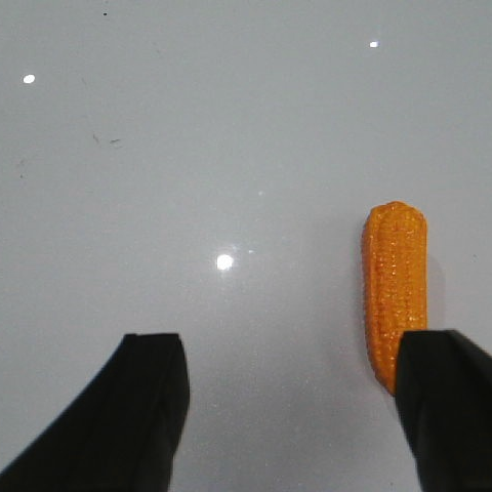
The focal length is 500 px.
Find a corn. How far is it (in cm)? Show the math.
Location: (395, 238)
Edge pixels: (365, 298), (425, 298)
Size in the image = 425 - 365 = 60 px
True size ~ 3.9 cm
Distance = focal length * true size / size in the image = 500 * 3.9 / 60 = 32.5 cm
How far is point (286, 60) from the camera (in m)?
0.528
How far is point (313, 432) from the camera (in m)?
0.324
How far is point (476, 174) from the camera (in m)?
0.419
